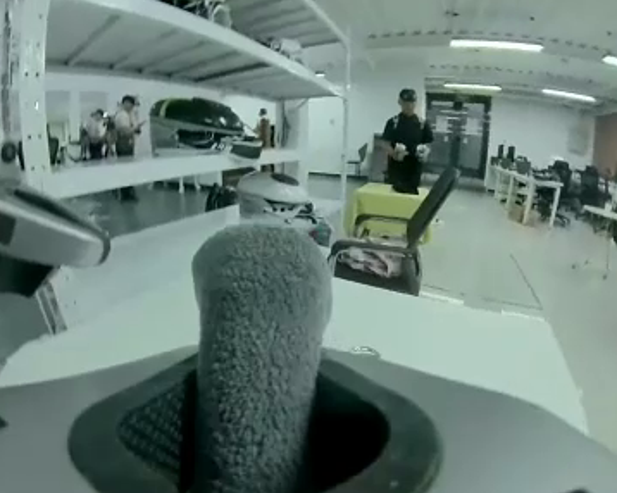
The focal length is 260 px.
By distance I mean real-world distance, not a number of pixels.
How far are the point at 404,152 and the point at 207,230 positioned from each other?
1.978 meters

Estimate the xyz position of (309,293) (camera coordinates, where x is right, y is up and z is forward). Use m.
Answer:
(0.000, -0.015, 0.081)

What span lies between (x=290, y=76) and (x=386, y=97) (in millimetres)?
4546

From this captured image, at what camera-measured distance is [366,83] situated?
4836 mm

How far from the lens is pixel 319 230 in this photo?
2.503 meters

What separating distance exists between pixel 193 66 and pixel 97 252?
1227mm

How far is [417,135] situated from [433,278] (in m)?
1.342

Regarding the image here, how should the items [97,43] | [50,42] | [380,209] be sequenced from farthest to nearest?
[380,209], [97,43], [50,42]

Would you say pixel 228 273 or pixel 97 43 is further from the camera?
pixel 97 43

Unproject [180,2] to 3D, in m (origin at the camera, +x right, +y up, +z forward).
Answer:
(-0.366, 0.752, 0.529)

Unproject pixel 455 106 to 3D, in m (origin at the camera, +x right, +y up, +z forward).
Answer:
(3.255, 2.857, 4.860)

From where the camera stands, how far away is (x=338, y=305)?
1.757 ft

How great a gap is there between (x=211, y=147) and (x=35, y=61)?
2.057 feet

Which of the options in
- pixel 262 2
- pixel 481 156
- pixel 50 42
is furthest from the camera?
pixel 481 156

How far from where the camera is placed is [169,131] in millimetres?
862

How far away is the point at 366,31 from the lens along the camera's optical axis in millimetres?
3341

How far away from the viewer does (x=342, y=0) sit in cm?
242.8

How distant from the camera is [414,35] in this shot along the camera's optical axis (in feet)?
10.752

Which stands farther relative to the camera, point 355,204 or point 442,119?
point 442,119

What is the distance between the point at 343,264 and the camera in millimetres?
1389

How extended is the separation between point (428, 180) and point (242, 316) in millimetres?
6315

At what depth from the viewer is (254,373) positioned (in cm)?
6.6

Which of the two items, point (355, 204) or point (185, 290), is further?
point (355, 204)
